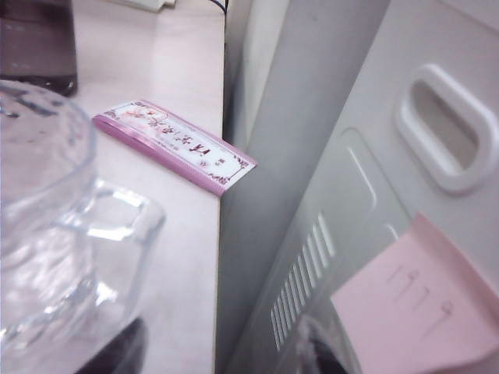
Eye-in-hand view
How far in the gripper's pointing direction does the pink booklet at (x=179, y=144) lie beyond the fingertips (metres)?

0.210 m

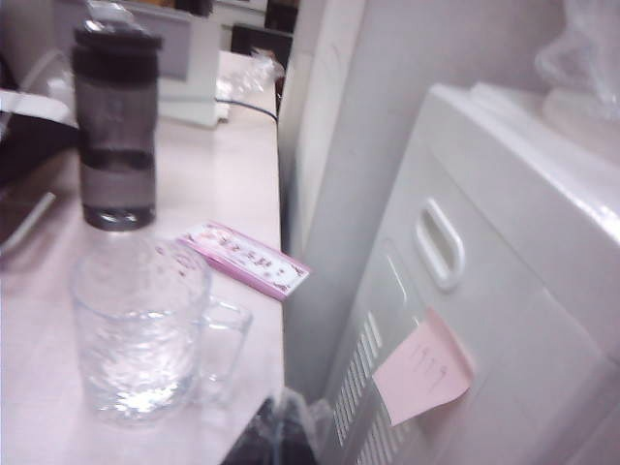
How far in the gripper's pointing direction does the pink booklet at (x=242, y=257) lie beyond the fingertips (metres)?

0.309 m

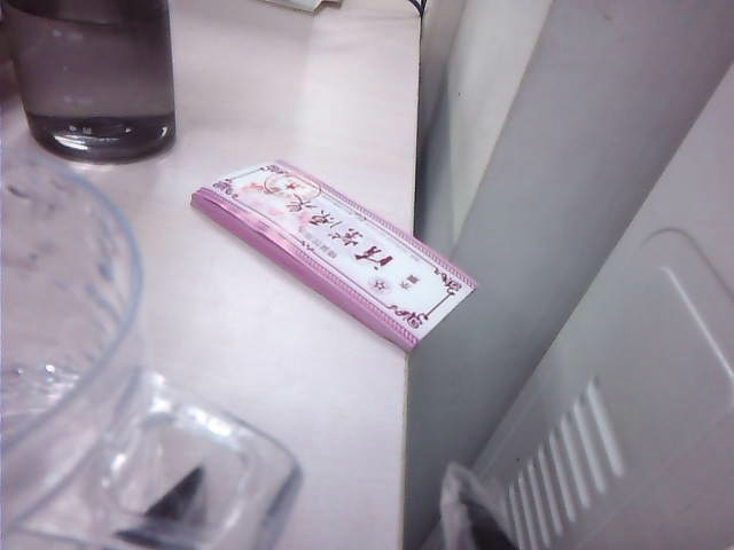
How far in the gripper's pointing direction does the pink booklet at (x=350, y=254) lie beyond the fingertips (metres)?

0.148 m

